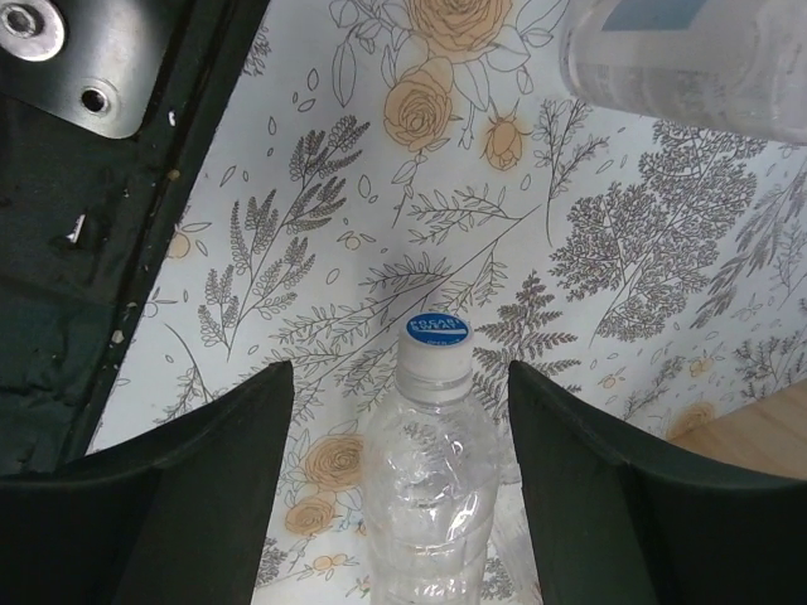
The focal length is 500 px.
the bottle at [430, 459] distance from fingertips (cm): 6.7
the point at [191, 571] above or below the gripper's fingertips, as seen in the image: below
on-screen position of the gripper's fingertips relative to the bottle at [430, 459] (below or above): above
